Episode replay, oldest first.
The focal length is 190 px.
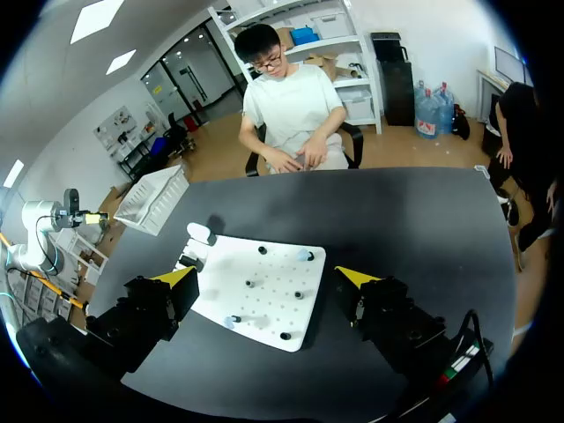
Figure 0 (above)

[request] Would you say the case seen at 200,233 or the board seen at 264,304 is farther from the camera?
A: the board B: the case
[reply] B
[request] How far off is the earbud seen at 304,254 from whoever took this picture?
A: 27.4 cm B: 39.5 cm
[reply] A
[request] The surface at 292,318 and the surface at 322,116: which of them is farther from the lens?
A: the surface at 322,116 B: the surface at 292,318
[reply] A
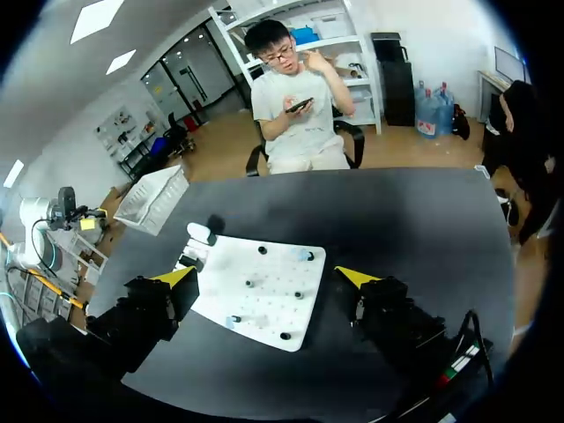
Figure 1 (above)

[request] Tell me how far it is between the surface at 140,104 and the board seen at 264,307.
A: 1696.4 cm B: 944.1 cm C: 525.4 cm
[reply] C
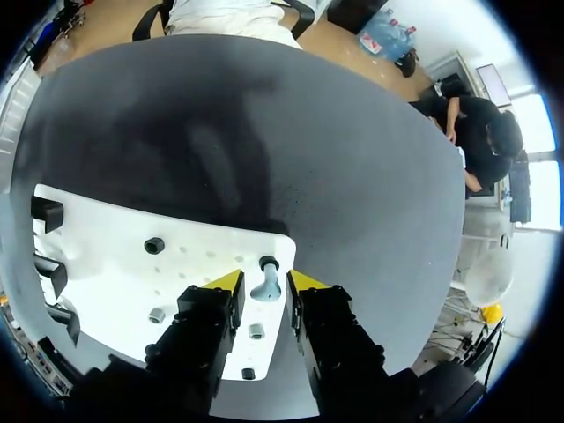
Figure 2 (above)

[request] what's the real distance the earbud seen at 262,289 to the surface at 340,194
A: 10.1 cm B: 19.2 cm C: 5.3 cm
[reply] A
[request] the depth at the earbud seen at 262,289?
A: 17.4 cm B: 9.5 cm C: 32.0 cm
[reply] B
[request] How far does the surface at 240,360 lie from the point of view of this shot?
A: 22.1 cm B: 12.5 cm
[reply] B
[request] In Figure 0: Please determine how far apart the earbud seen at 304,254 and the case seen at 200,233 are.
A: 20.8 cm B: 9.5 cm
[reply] A
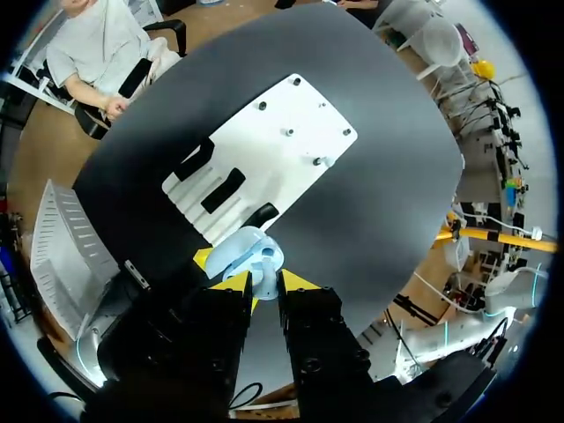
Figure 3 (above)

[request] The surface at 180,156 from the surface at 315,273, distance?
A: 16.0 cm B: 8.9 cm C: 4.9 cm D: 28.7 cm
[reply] D
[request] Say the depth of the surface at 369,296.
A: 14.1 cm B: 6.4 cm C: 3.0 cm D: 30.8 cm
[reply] D
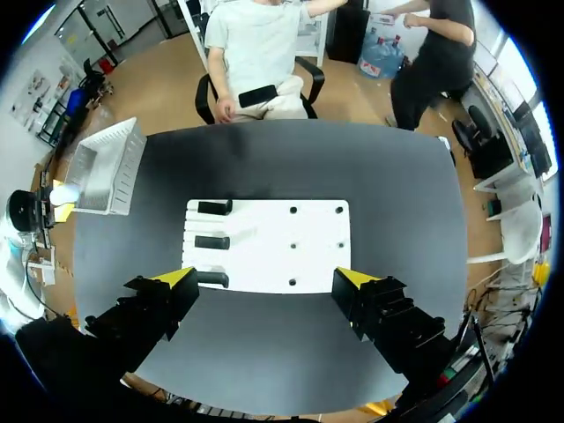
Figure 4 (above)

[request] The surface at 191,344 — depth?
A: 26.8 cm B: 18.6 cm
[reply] A
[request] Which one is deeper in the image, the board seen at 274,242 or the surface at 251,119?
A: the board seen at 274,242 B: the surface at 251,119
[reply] B
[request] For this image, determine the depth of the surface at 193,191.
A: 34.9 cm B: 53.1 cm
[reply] A
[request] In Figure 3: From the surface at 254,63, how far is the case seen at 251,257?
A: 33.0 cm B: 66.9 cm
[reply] A
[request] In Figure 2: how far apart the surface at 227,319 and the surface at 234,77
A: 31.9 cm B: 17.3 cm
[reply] B
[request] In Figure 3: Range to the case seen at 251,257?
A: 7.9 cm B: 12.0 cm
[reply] B
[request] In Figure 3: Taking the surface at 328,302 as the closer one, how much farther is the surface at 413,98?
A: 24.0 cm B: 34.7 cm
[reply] A
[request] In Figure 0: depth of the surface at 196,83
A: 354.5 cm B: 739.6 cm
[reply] A
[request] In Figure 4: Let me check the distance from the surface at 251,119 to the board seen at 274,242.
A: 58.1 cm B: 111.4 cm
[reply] A
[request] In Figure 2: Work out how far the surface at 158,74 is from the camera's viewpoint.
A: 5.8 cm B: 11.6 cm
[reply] B
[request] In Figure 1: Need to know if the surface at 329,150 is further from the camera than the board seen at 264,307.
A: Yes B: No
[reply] A
